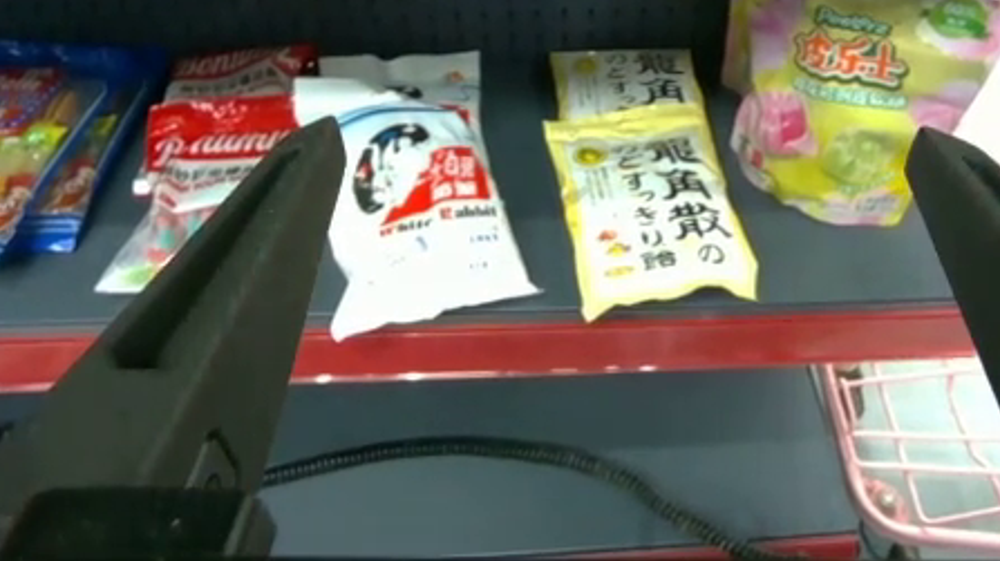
### The yellow bag at pixel <643, 213> — how wide is it in reality? In metres, please.
0.120 meters

### Please report the distance between the lens and the pink-green bag at pixel <844, 56>. In metres, please.
0.499 meters

### How far from the pink-green bag at pixel <844, 56> is the white bag at pixel <410, 191>? In metres, please.
0.312 meters

